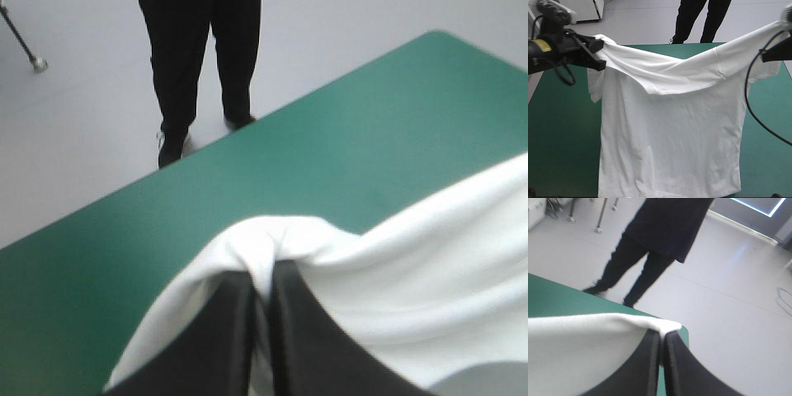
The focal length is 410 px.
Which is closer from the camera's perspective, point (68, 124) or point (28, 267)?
point (28, 267)

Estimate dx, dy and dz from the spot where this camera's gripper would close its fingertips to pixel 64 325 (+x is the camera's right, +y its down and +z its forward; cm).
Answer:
(-26.8, 17.0, 44.1)

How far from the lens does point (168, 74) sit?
49.68 inches

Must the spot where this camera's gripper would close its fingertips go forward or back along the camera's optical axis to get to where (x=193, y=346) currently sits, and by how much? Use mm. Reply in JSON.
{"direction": "back", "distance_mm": 48}

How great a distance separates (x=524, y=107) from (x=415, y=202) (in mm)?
296

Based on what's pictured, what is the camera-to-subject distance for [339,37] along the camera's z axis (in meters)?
2.16

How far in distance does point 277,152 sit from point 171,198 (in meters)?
0.20

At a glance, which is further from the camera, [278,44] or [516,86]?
[278,44]

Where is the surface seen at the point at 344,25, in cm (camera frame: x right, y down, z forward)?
(45.4, -82.5, 222.7)

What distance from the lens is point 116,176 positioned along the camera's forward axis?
1.73 m

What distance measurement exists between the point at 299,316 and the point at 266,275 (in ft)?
0.07

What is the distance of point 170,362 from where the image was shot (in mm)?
67

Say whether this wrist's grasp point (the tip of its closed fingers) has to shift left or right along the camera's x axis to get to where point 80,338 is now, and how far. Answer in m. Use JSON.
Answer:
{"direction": "left", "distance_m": 0.240}

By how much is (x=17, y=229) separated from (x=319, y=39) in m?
1.67

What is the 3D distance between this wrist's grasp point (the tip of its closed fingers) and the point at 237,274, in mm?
21

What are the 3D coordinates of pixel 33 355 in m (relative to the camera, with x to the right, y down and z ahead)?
(-0.297, 0.233, 0.539)

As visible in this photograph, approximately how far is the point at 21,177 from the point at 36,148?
174mm

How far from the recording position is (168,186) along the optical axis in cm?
70.1

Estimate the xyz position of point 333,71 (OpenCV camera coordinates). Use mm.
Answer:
(354, -517, 1984)

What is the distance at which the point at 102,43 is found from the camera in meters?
2.44

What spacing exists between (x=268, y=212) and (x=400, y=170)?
0.23m

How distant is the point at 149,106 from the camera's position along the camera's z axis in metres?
2.01

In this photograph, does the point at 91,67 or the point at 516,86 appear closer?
the point at 516,86

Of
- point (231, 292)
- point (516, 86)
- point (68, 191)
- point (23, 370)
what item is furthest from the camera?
point (68, 191)

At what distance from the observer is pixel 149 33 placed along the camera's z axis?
1.18 meters

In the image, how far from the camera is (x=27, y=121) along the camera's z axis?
203.3cm

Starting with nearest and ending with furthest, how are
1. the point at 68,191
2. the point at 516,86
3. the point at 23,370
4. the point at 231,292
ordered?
the point at 231,292
the point at 23,370
the point at 516,86
the point at 68,191
